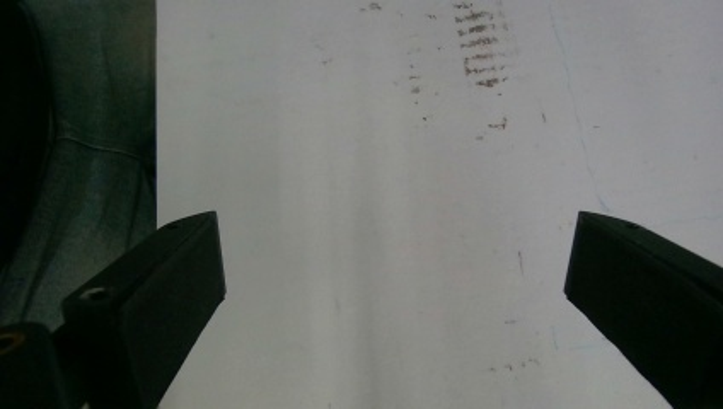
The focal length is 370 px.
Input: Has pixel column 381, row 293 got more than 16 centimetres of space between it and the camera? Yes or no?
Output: Yes.
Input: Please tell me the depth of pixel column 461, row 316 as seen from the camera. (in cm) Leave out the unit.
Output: 23.8
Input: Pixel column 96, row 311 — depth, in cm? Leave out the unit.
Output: 5.7
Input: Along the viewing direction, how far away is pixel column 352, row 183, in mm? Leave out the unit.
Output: 252
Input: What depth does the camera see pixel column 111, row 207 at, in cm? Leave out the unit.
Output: 38.0
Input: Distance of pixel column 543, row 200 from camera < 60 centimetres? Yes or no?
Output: Yes.
